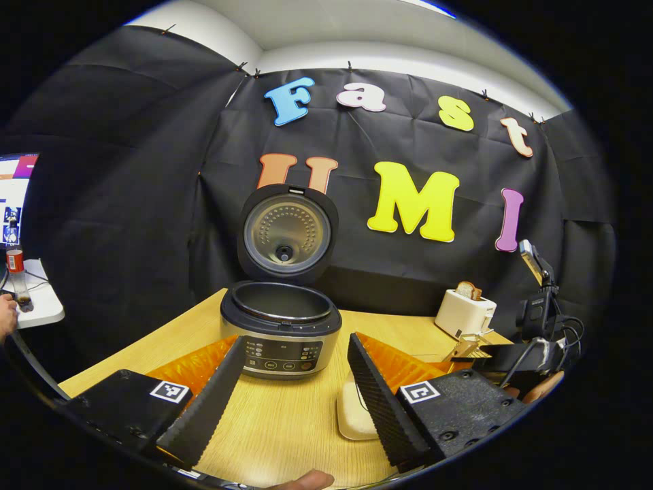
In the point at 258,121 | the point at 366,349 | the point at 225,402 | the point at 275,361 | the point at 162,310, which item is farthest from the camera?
the point at 258,121

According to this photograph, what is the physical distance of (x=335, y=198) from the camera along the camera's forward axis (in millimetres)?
754

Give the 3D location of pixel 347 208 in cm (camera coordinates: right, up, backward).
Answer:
(7.7, 14.5, -74.7)

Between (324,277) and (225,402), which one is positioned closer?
(225,402)

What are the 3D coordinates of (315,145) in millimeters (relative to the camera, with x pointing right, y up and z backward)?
(-35, 450, -776)

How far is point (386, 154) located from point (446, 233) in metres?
0.39

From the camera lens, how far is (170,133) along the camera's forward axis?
589 millimetres

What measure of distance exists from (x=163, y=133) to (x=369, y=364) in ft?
3.27

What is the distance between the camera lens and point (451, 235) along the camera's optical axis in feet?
2.23

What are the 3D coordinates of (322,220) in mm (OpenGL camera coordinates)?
(-9, 58, -441)

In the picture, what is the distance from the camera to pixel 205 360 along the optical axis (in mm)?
91

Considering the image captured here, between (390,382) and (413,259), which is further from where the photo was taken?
(413,259)

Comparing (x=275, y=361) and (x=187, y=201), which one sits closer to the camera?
(x=275, y=361)

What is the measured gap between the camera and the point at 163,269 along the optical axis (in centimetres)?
66.3

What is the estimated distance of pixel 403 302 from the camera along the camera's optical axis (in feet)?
2.45

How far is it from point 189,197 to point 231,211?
0.22 meters

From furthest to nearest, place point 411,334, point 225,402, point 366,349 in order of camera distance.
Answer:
point 411,334, point 366,349, point 225,402

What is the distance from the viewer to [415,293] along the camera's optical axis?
0.73 metres

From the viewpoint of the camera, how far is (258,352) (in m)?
0.25

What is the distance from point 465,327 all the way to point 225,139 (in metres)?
1.22

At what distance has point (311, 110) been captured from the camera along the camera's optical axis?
0.78m

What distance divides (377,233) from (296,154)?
18.34 inches

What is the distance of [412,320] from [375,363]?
70.4 centimetres
